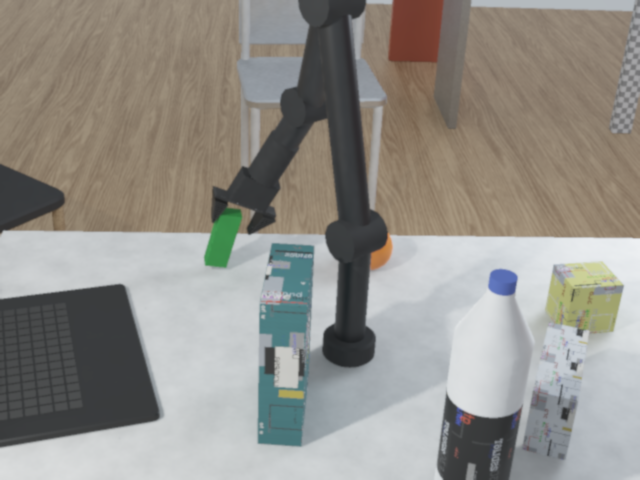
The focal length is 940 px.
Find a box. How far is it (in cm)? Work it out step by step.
Pixel: (584, 296)
Edges: (549, 288), (619, 302)
Apparent size = sqrt((619 - 549)^2 + (302 - 288)^2) = 71 px
Physical size ≈ 10.7 cm
Depth = focal length * physical size / apparent size = 940 * 10.7 / 71 = 141.7 cm
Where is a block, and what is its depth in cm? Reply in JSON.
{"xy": [223, 238], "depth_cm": 154.1}
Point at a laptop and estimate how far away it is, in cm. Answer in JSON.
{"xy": [71, 365], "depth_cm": 132.2}
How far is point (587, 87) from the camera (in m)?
4.46
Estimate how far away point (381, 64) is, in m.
4.63
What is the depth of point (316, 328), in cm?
145.2
